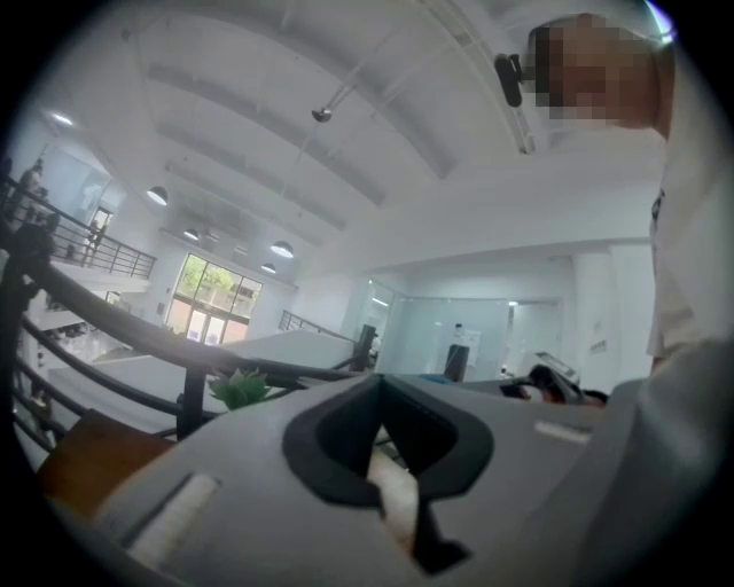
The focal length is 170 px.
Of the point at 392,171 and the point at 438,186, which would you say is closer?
the point at 438,186

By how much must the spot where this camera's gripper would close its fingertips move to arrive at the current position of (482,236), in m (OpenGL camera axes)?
(1.043, 0.593, -1.419)

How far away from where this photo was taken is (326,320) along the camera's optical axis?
12.995 ft

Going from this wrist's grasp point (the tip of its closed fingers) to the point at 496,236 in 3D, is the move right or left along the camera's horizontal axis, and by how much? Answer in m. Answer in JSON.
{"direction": "right", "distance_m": 1.127}

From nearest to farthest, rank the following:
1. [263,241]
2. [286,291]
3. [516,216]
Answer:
[516,216] < [263,241] < [286,291]

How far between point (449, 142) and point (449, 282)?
2.787 meters

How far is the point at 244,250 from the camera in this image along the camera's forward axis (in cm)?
498.8

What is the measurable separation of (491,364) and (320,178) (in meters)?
4.827

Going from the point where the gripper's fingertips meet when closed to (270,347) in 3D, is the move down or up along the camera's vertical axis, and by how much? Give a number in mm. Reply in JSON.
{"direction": "down", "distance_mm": 584}

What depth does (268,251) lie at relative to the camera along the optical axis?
17.929ft

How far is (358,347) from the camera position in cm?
248.5

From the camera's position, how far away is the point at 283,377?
19.39 inches

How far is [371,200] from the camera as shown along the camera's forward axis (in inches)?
126.47

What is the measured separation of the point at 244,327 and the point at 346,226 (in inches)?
215.07

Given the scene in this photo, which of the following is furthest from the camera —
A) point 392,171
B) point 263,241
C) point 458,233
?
point 263,241

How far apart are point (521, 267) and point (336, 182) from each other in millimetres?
3931

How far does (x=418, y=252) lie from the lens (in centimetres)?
212.4

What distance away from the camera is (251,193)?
338.0cm

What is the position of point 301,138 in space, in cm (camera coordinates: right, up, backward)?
(-123.6, 252.1, -217.3)

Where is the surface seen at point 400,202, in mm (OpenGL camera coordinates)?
(440, 1590, -2895)

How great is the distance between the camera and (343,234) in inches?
166.97

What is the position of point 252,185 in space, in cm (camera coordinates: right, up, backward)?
(-280.8, 241.7, -310.2)

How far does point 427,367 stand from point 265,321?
5.825 meters

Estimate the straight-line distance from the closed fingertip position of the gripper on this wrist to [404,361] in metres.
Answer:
4.359

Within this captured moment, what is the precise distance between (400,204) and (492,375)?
11.655ft

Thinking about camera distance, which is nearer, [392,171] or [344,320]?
[392,171]
